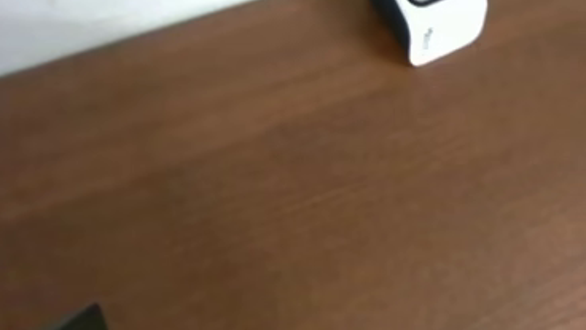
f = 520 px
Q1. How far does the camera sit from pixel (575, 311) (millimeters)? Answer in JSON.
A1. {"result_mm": 410}

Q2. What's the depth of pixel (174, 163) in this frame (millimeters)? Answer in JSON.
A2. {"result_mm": 486}

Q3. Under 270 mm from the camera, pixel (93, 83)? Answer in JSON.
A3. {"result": false}

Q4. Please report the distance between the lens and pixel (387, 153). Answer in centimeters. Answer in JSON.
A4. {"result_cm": 47.8}

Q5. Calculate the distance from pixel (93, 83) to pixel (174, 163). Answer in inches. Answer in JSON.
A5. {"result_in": 4.8}

